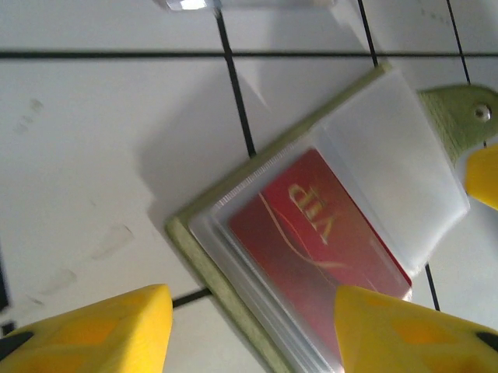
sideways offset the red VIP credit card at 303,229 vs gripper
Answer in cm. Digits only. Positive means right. 2.2
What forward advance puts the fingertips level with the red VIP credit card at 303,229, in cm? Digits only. 4.1
